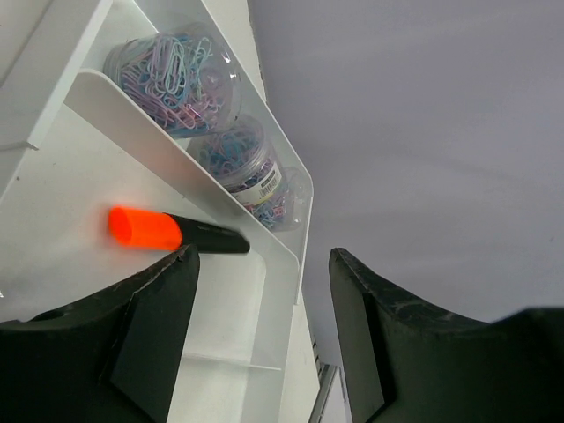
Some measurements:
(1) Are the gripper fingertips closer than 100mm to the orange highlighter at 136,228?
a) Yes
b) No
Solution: a) Yes
